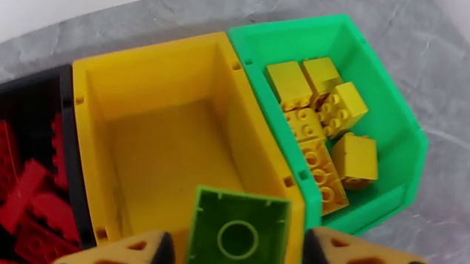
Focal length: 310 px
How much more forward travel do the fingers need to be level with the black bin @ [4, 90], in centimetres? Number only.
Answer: 10.3
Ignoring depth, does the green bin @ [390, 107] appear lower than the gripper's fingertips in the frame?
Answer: Nope.
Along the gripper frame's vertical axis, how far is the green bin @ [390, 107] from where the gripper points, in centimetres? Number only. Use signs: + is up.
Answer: -3.9
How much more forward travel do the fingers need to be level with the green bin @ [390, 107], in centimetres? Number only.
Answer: 14.5
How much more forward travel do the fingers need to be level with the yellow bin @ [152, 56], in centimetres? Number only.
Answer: 14.8
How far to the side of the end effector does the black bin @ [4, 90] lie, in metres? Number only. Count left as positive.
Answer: 0.177
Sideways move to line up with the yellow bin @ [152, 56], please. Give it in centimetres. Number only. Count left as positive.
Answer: 6.5
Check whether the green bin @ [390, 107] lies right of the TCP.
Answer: Yep.
